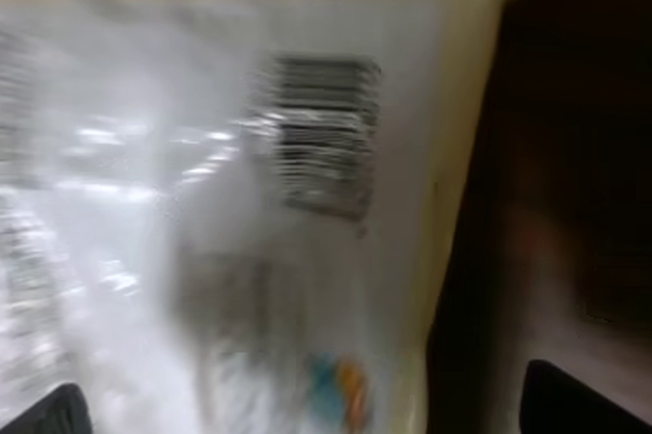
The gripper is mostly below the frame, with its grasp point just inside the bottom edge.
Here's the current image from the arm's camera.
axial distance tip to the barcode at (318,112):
1 cm
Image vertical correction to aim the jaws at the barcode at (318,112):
up
